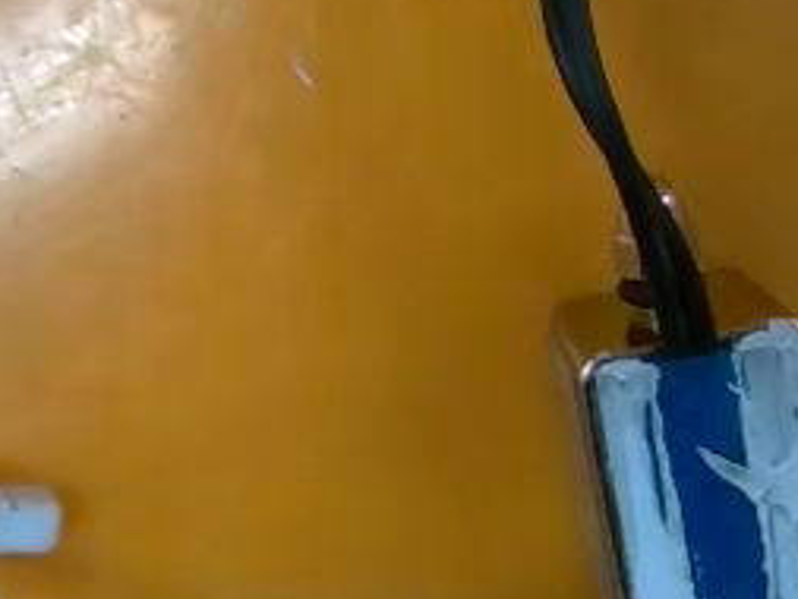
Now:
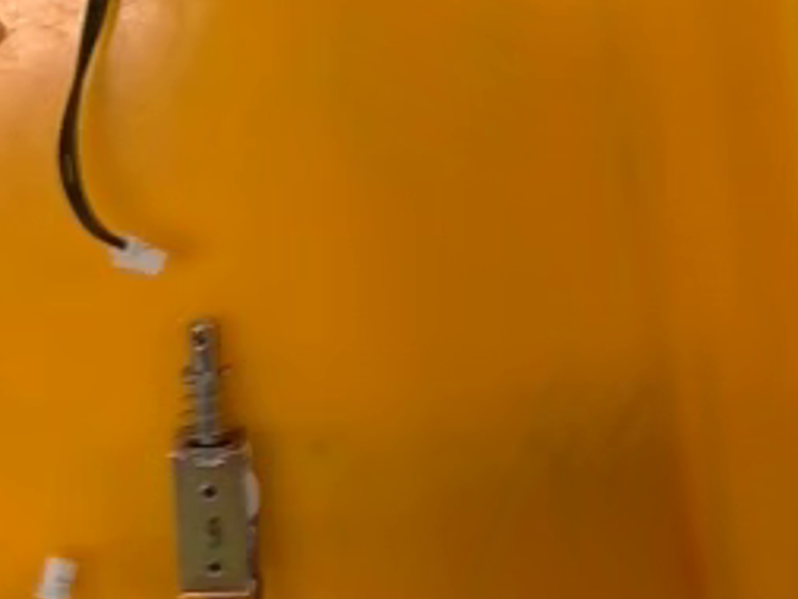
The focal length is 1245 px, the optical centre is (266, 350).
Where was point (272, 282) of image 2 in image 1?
out of view
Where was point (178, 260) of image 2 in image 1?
out of view
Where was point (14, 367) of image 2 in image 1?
out of view
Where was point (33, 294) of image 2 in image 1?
out of view
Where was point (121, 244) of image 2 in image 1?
out of view
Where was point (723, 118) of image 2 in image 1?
out of view
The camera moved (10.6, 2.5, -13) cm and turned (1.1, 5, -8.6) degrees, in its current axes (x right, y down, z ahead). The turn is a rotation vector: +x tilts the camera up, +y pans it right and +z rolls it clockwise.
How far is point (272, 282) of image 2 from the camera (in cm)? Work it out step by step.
Match in image 1: out of view, so can't triangulate
Depth ≈ 23.3 cm
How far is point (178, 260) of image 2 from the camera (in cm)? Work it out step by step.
Match in image 1: out of view, so can't triangulate
Depth ≈ 23.2 cm
